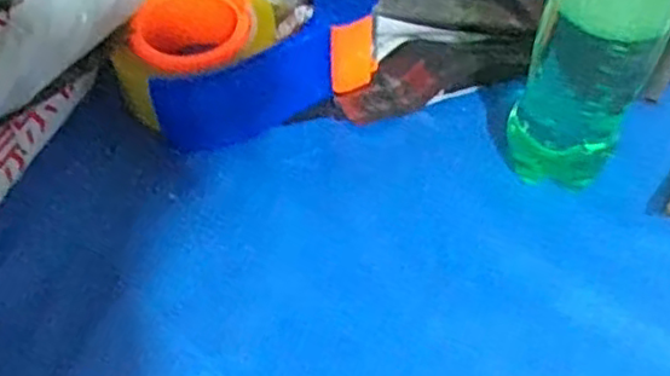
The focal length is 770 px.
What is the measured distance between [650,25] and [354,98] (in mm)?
198

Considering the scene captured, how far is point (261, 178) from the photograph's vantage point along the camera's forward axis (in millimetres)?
475

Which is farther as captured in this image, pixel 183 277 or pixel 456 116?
pixel 456 116

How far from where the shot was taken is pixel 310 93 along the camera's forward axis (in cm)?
49.4

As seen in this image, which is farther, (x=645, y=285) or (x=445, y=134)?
(x=445, y=134)

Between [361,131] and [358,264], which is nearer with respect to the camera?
[358,264]

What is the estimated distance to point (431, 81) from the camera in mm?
508

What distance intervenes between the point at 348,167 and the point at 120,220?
0.466 feet

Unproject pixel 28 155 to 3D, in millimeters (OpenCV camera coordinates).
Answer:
(-182, -19, 453)

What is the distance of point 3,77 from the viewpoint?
1.352ft

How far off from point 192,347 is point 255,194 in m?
0.106

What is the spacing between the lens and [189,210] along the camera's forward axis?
45.6cm

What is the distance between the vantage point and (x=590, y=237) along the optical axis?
45.2cm

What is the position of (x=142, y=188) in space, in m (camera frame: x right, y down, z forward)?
(-0.116, 0.000, 0.461)

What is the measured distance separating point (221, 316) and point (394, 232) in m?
0.112

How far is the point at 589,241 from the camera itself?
450mm

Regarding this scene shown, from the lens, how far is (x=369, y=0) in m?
0.485

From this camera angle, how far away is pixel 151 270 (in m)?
0.430

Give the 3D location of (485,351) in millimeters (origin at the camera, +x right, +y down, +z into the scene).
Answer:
(80, 86, 407)

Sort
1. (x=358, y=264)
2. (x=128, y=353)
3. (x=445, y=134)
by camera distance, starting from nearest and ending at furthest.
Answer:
(x=128, y=353) → (x=358, y=264) → (x=445, y=134)

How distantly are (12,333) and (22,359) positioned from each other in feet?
0.057

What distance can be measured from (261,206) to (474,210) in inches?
5.04

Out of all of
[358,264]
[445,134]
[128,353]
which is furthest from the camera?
[445,134]
